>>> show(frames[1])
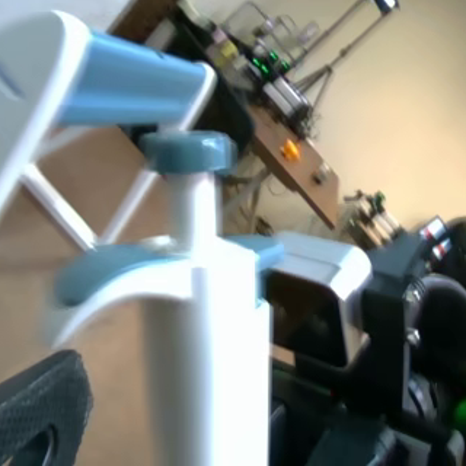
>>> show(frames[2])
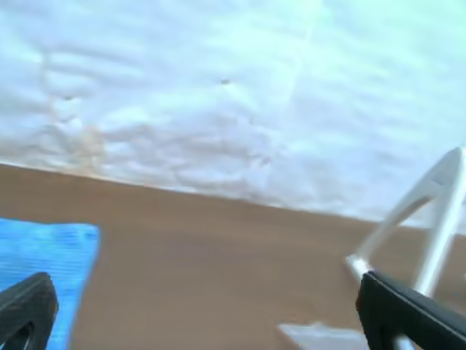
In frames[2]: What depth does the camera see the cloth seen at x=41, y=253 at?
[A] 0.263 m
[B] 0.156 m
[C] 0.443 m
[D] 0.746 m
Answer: [C]
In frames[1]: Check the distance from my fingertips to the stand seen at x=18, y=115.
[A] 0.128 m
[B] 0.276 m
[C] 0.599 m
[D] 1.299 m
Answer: [B]
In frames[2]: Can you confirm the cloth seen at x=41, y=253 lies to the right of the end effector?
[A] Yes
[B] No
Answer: [B]
